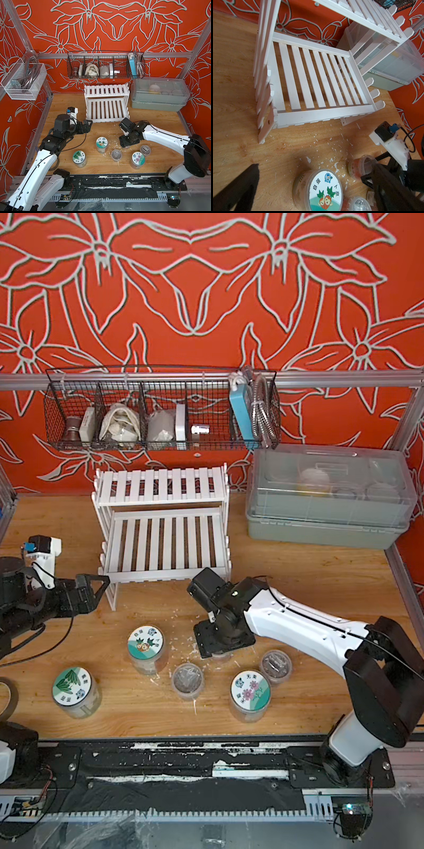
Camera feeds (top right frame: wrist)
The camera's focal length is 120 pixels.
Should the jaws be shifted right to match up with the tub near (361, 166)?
yes
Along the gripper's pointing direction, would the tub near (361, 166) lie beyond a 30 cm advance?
no
